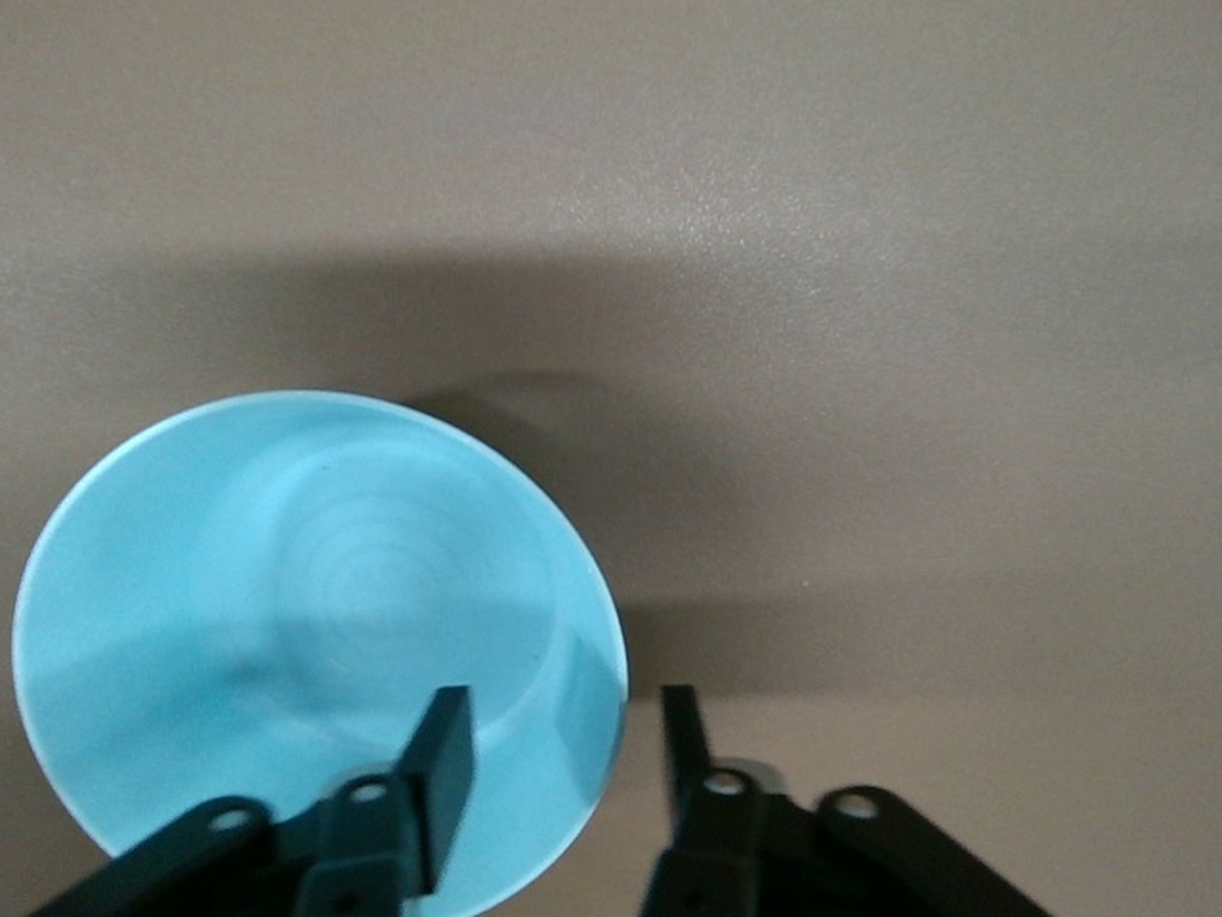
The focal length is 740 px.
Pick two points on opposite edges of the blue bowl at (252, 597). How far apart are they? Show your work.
Actual size ≈ 12.1 cm
Edges: (22, 583), (626, 701)
Apparent size = √((626 − 22)² + (701 − 583)²) = 615 px
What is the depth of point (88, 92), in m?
0.16
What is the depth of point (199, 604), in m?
0.18
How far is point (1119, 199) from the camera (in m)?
0.17
